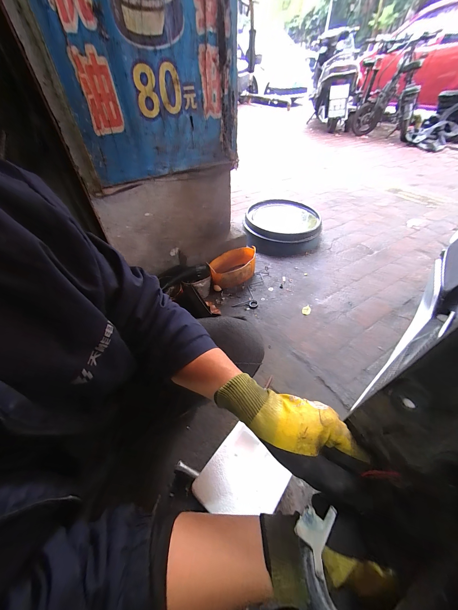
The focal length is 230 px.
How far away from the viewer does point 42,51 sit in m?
0.465

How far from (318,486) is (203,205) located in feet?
2.821

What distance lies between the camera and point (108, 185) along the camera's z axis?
64.3cm

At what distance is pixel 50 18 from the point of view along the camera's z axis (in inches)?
17.38

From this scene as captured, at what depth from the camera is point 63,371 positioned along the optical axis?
0.203 meters

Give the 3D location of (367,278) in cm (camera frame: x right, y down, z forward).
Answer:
(64.8, -12.6, 105.8)

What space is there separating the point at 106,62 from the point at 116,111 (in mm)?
84

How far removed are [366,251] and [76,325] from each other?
1356mm

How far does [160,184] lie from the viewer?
732 mm

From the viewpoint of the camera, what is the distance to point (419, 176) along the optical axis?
75.64 inches

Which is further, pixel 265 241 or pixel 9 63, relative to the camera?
pixel 265 241

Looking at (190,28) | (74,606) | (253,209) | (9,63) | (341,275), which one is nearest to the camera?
(74,606)

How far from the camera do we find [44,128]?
531 mm

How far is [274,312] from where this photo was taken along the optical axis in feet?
3.045

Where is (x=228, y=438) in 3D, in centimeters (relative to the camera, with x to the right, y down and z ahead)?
(0.0, 30.1, 51.0)

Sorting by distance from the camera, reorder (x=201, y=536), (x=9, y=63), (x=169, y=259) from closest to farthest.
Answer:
(x=201, y=536), (x=9, y=63), (x=169, y=259)

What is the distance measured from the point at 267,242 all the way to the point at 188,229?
44.1 cm

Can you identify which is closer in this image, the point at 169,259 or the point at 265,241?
the point at 169,259

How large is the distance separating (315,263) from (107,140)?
3.095ft

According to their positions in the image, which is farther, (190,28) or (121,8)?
(190,28)

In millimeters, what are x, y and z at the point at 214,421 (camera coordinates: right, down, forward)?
(-40, 328, 635)

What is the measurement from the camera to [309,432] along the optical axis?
23.6 cm

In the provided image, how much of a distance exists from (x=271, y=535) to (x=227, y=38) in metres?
1.022
